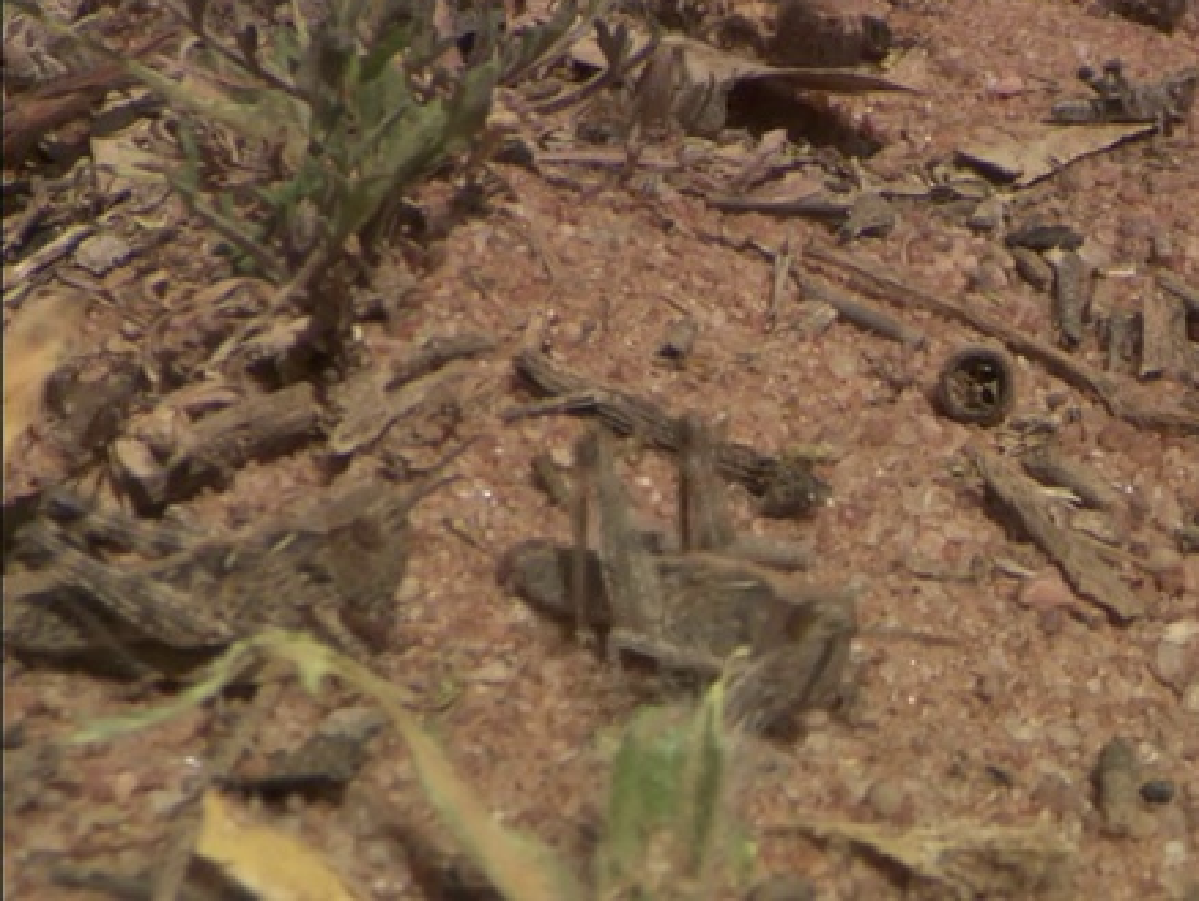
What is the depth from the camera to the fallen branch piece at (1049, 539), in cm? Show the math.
Opposite edges: (975, 444), (1135, 620)
Physical size across the line of sight ≈ 3.0 cm
Apparent size = √((1135 − 975)² + (620 − 444)²) = 238 px
Focal length ≈ 4050 px
Distance = focal length × physical size ÷ apparent size = 4050 × 3.0 ÷ 238 = 51.1 cm
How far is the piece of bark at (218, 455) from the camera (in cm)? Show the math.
Opposite edges: (116, 482), (324, 414)
Physical size across the line of sight ≈ 2.7 cm
Apparent size = √((324 − 116)² + (482 − 414)²) = 219 px
Distance = focal length × physical size ÷ apparent size = 4050 × 2.7 ÷ 219 = 49.9 cm
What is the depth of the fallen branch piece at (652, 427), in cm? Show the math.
Opposite edges: (516, 372), (828, 490)
Physical size across the line of sight ≈ 4.2 cm
Apparent size = √((828 − 516)² + (490 − 372)²) = 334 px
Distance = focal length × physical size ÷ apparent size = 4050 × 4.2 ÷ 334 = 50.9 cm
